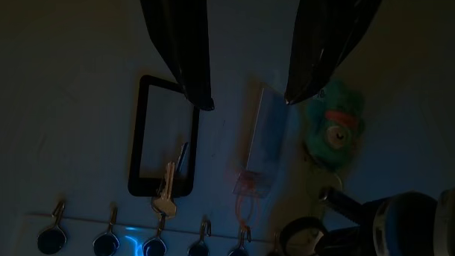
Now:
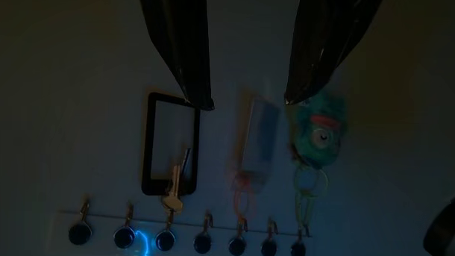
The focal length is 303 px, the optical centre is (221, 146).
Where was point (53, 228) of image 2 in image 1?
[18, 233]
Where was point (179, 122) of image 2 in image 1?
[175, 112]
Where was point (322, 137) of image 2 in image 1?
[338, 136]
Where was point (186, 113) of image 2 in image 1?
[183, 101]
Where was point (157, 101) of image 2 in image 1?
[150, 86]
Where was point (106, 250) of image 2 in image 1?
out of view
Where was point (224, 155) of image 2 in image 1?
[227, 152]
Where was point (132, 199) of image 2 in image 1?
[117, 201]
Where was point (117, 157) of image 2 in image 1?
[100, 151]
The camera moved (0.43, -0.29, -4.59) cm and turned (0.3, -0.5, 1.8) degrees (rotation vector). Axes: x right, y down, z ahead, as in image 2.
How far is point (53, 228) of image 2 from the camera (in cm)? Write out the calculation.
In image 1: (18, 233)
Lens distortion: small
With the camera's turn undone = (18, 233) rotated by (-0.3, 0.5, -1.8) degrees = (24, 240)
Shift in x = 24 - 53 = -29 px
Pixels from centre = 24 - 221 = -197 px
Depth = (focal length * move right - pixels from centre * move ahead) / shift = (303 * 0.43 - (-197) * (-4.59)) / (-29) = (130.29 - 904.23) / (-29) = -773.94 / (-29) = 26.7 cm
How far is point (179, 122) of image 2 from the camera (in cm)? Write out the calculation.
In image 1: (175, 112)
Lens distortion: small
With the camera's turn undone = (175, 112) rotated by (-0.3, 0.5, -1.8) degrees = (177, 115)
Shift in y = 115 - 122 = -7 px, too small to triangulate
Depth ~ 32.0 cm
